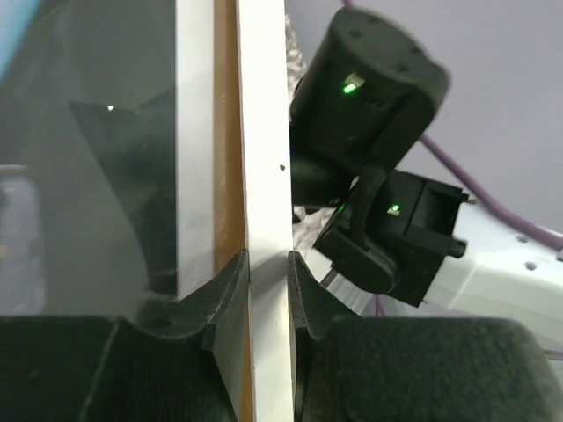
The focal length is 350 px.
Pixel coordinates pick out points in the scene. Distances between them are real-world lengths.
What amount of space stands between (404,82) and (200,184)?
0.105 metres

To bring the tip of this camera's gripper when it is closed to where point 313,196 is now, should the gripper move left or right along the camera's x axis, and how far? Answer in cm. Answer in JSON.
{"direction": "right", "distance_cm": 2.6}

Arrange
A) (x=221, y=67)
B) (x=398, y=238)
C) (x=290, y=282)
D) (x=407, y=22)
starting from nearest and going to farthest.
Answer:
1. (x=290, y=282)
2. (x=221, y=67)
3. (x=398, y=238)
4. (x=407, y=22)

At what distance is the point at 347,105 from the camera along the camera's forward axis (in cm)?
17.0

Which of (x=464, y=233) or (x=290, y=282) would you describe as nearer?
(x=290, y=282)

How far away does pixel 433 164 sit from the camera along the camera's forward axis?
54.2 centimetres

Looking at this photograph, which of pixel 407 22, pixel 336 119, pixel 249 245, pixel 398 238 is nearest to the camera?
pixel 249 245

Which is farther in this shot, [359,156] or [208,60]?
[359,156]

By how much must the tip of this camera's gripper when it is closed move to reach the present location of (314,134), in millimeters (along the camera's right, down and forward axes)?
(23, -64, 41)

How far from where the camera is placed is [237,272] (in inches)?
4.49

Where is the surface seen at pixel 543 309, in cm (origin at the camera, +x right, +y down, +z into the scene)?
(14.7, 5.4, 19.4)

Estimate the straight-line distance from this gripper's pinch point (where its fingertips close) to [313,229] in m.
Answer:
0.368

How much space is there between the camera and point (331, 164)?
0.698ft

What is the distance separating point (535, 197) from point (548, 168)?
45mm

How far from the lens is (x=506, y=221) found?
212 millimetres

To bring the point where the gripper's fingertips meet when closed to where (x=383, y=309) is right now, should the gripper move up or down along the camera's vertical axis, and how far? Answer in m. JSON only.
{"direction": "down", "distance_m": 0.152}

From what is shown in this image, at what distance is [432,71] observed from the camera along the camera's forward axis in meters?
0.168

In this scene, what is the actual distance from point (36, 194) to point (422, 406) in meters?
0.213

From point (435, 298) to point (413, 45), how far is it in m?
0.148

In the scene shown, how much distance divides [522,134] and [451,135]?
89 millimetres

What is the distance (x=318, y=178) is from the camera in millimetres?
216

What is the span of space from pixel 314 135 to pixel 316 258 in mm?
342

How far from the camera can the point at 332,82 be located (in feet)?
0.543

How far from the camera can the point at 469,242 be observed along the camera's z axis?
0.659 feet

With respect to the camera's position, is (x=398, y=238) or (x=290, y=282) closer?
(x=290, y=282)

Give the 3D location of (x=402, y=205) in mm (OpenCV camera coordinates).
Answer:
(74, -6, 217)

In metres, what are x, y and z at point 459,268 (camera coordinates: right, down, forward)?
(0.101, 0.031, 0.198)
